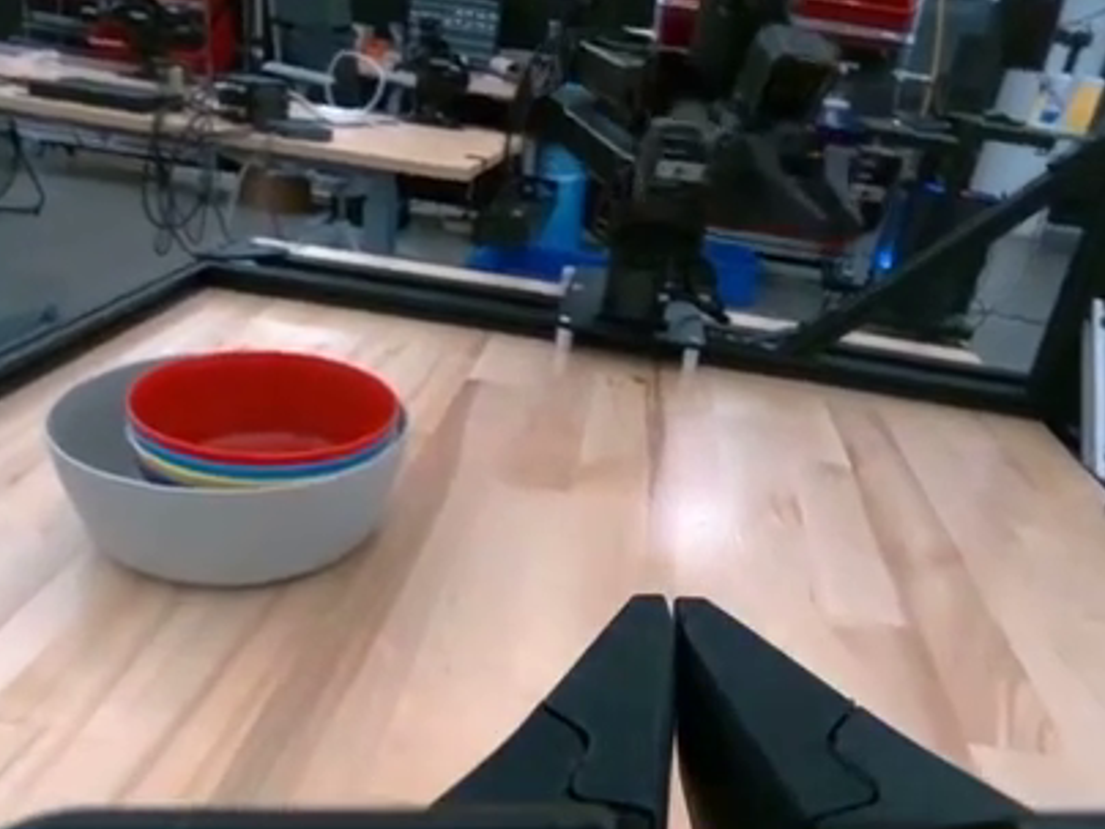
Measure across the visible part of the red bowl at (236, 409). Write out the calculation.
True size ≈ 11.9 cm
Edges: (127, 407), (397, 407)
Apparent size = 397 - 127 = 270 px
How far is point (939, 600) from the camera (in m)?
0.47
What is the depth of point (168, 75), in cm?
216.4
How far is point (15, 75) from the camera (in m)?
2.10
